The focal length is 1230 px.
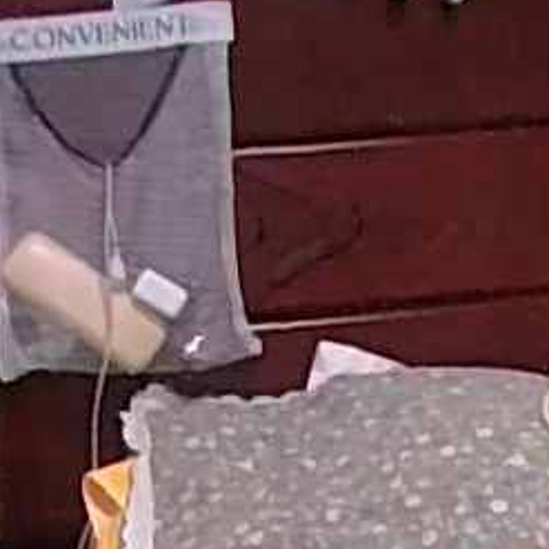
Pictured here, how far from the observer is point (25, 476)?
1.24m

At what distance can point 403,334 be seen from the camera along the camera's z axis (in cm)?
127.5

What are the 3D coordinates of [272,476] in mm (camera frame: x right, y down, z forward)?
(-2, 172, 1039)

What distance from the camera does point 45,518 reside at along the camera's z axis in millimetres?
1225

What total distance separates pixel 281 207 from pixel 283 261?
5.5 centimetres

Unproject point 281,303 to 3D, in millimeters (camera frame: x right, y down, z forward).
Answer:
(7, 30, 1275)

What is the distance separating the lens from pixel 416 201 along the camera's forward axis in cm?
131.1

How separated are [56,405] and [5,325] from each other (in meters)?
0.09

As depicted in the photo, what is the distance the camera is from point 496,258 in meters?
1.30

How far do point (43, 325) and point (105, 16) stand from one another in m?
0.31

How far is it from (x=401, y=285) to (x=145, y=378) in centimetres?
28.5

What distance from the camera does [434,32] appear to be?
4.567 ft

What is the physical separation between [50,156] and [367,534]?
23.20 inches

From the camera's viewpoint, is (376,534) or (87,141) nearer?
(376,534)

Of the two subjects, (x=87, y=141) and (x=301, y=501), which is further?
(x=87, y=141)

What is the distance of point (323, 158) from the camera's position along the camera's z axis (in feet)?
4.19

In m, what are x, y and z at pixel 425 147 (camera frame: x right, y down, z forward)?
(0.160, -0.133, 1.320)

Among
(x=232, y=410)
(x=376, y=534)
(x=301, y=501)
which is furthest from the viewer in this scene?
(x=232, y=410)

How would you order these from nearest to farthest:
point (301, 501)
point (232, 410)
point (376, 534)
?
point (376, 534)
point (301, 501)
point (232, 410)

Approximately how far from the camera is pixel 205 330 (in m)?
1.23

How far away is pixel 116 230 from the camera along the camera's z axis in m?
1.24

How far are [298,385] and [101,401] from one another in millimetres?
203
